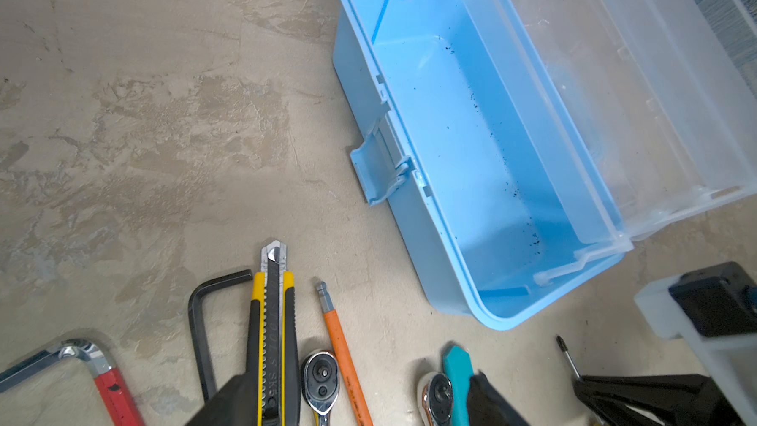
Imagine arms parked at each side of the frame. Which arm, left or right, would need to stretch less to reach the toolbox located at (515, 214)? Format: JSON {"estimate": "right"}
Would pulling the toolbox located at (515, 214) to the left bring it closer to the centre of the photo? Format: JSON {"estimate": "yes"}
